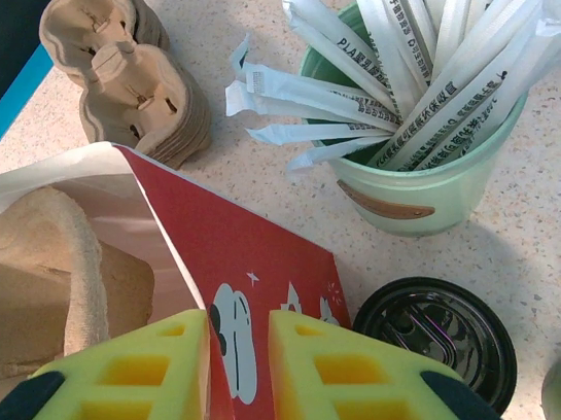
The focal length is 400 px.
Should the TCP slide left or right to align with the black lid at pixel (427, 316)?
Right.
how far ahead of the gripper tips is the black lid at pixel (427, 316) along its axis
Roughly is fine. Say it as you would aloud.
Twelve centimetres.
